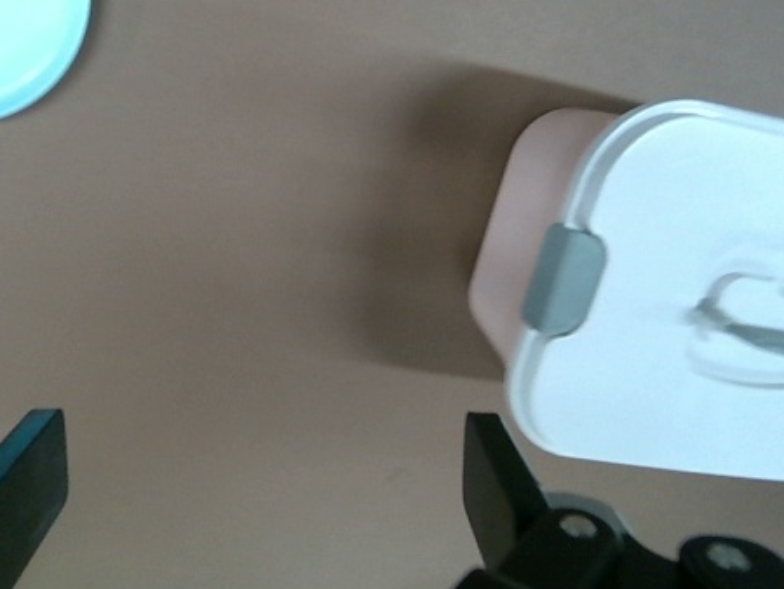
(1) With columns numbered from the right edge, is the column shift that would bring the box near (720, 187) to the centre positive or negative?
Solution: Positive.
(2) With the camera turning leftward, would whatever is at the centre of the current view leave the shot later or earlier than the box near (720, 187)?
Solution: Later.
